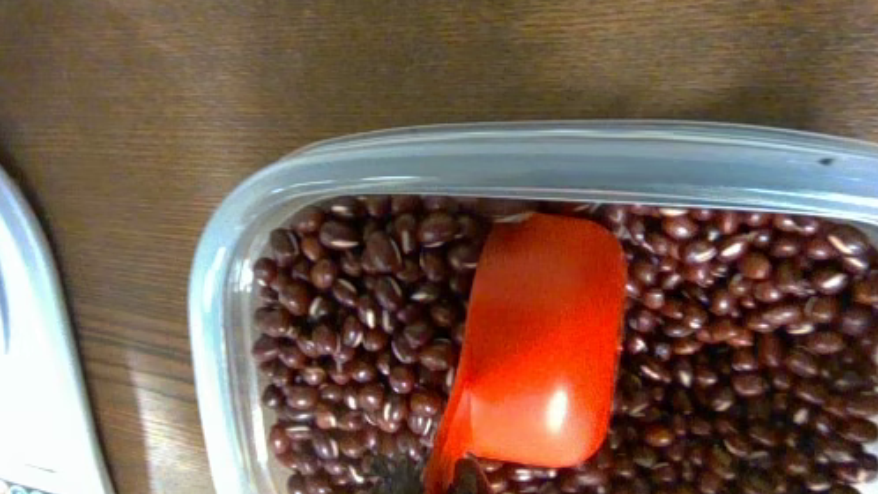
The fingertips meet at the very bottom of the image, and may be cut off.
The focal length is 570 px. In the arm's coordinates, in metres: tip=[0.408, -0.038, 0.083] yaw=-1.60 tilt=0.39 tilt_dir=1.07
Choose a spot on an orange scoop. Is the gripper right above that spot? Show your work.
Orange scoop: pixel (536, 376)
Spot straight below the gripper: (544, 318)
Gap right in the picture ≈ 0.011 m
Gap up in the picture ≈ 0.012 m (measured in the arm's xy plane; from this camera angle, the point appears below the landing spot)
Picture right, in the arm's axes = (cos(yaw), sin(yaw)) = (cos(-1.60), sin(-1.60)) = (-0.029, -1.000)
Picture up, in the arm's axes = (-sin(yaw), cos(yaw)) = (1.000, -0.029)
Move = gap right * picture right + gap up * picture up = 0.011 * (-0.029, -1.000) + 0.012 * (1.000, -0.029) = (0.012, -0.011) m
Goal = tip + move = (0.408, -0.038) + (0.012, -0.011) = (0.420, -0.049) m
Length of the move = sqrt(0.012^2 + (-0.011)^2) = 0.016 m
Lined up (within 0.02 m)? 0.016 < 0.02, so yes
